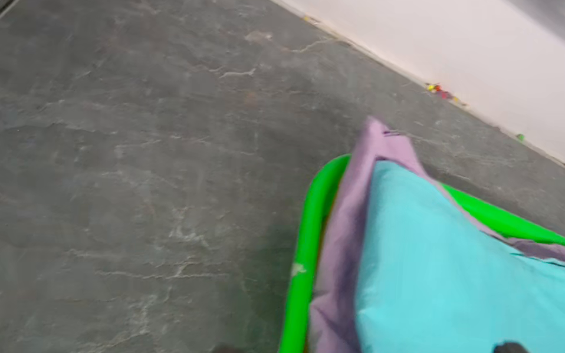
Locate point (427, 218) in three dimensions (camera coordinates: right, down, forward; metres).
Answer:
(0.114, 0.031, 0.296)

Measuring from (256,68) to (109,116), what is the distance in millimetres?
162

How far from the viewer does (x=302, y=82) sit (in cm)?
48.9

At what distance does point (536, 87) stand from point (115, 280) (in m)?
0.595

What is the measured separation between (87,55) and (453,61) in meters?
0.465

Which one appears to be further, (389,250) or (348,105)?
(348,105)

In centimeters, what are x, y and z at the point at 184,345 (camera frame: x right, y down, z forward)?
(-7.1, 12.1, 34.0)

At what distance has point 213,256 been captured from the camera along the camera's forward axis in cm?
37.4

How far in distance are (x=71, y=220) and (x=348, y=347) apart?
0.763ft

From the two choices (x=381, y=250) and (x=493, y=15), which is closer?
(x=381, y=250)

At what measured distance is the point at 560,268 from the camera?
341 millimetres

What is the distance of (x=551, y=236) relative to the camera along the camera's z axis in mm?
397

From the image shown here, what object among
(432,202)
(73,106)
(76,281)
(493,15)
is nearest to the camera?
(432,202)

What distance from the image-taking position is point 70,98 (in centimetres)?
38.8

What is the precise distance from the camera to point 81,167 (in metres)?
0.367

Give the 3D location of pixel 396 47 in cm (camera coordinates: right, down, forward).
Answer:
(17.1, -18.2, 56.0)

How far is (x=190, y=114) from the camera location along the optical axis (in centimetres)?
42.0

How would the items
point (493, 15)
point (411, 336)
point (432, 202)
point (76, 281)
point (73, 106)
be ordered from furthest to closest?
1. point (493, 15)
2. point (73, 106)
3. point (76, 281)
4. point (432, 202)
5. point (411, 336)

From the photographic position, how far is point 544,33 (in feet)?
1.572

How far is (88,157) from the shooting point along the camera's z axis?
37.3 cm

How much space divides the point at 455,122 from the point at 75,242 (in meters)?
0.492

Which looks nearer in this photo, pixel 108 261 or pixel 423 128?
pixel 108 261

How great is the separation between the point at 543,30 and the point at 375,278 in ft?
1.470
